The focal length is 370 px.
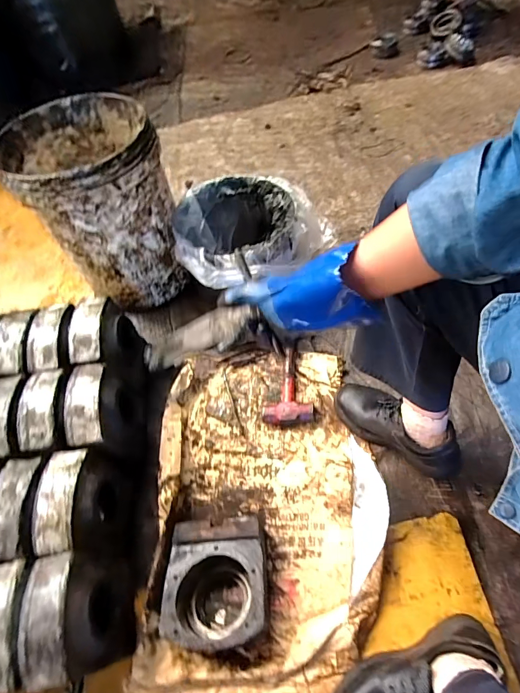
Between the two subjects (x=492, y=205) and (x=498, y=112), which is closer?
(x=492, y=205)

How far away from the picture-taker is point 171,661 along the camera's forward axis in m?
0.530

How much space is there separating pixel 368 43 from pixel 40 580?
1.784m

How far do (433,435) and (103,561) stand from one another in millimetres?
581

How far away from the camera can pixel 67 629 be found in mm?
458

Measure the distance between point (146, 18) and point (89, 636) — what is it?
2.092 m

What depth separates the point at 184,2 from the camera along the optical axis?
69.74 inches

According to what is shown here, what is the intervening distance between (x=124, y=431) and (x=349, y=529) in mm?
448

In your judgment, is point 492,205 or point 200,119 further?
point 200,119

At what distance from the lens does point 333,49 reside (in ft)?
4.821

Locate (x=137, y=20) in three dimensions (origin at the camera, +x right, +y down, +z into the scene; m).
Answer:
(-0.457, -1.241, 1.713)

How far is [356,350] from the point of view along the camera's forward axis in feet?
2.030

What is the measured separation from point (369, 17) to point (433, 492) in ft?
5.690

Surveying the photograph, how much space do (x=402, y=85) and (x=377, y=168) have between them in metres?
0.409

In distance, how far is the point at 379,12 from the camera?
58.52 inches

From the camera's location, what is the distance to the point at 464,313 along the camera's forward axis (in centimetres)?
44.6

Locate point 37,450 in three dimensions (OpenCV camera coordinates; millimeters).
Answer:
(-360, 183, 631)

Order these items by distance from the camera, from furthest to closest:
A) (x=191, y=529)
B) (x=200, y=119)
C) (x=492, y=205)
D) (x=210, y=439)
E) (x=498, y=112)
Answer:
1. (x=200, y=119)
2. (x=498, y=112)
3. (x=210, y=439)
4. (x=191, y=529)
5. (x=492, y=205)

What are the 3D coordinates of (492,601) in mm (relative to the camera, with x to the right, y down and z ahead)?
(393, 434, 524)

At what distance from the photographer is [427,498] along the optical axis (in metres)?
0.633

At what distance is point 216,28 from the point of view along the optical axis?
5.500ft

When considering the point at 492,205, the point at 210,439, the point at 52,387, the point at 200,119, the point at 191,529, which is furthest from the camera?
the point at 200,119

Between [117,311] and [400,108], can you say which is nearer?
[117,311]
